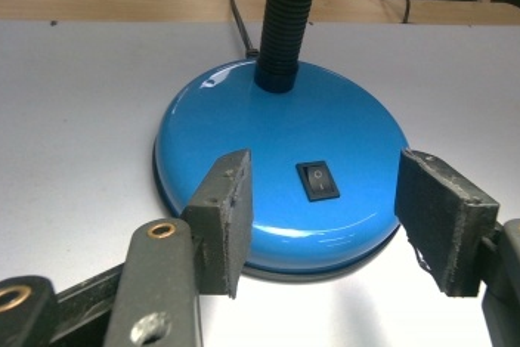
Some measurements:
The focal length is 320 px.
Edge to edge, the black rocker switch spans 0.014 m.
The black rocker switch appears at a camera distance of 0.148 m.
